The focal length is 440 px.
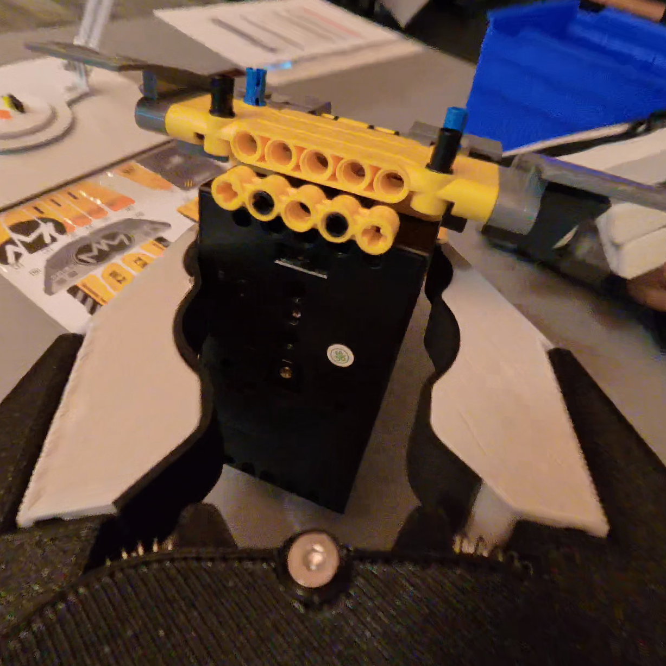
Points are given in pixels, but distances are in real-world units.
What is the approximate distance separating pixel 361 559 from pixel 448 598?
0.034 ft

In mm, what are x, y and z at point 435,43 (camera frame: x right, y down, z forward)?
(684, -1964, 2757)

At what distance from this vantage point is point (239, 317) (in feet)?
0.388

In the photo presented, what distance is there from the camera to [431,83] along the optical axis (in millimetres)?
485

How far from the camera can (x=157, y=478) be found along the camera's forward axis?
0.219 feet

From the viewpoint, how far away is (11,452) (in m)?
0.070

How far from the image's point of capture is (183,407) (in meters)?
0.077

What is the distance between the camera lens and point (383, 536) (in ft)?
0.596

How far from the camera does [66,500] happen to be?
0.064 m

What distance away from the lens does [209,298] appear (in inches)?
4.64

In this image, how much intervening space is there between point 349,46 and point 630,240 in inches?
18.69

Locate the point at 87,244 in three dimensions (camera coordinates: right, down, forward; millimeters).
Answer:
(-141, -52, 241)

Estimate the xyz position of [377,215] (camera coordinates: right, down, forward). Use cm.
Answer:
(0.9, -2.4, 8.6)

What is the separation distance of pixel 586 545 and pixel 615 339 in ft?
0.842

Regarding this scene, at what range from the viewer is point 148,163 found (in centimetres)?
29.8

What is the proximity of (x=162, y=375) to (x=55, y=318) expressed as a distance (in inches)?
6.50
